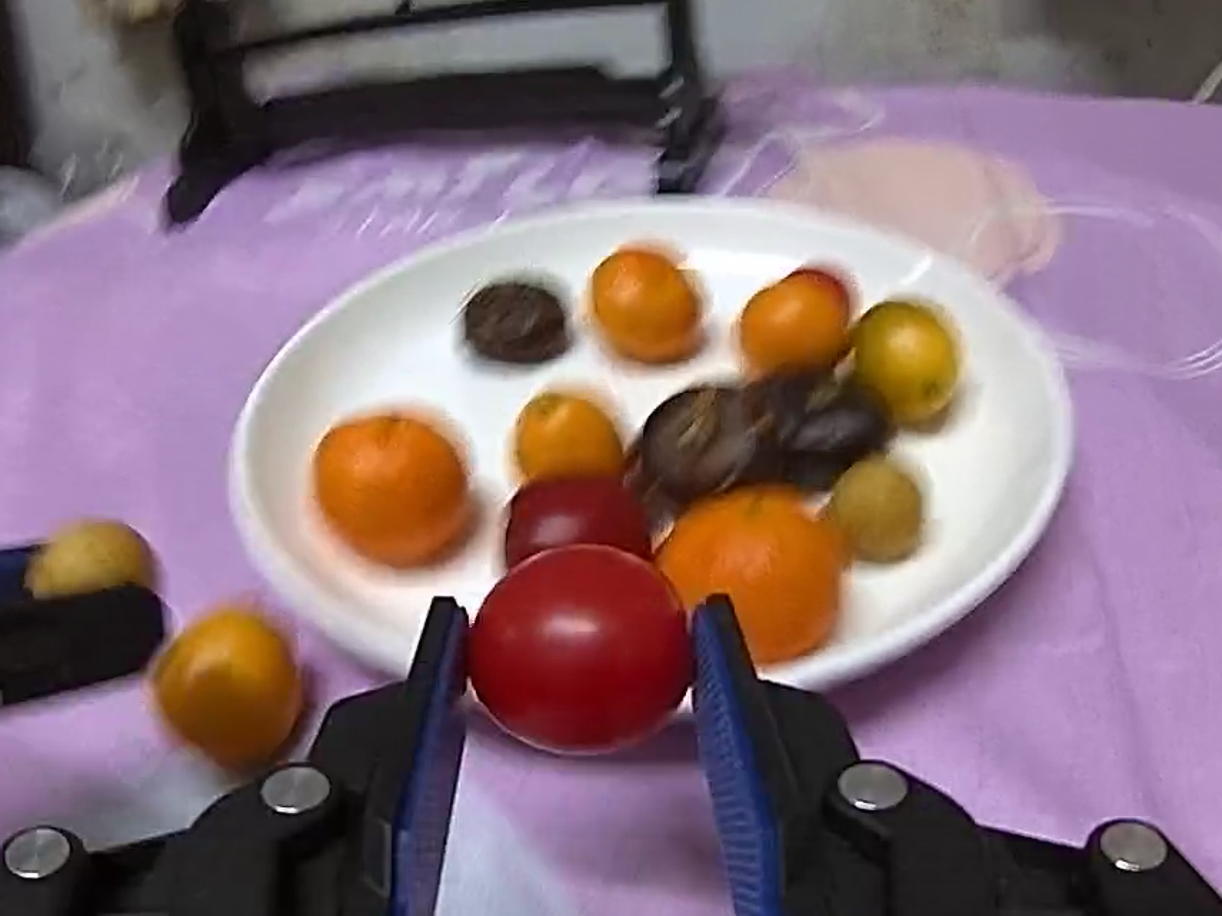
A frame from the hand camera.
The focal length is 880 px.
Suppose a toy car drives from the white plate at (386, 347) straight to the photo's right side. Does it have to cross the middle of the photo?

Yes

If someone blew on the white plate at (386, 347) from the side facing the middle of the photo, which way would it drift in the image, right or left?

Left

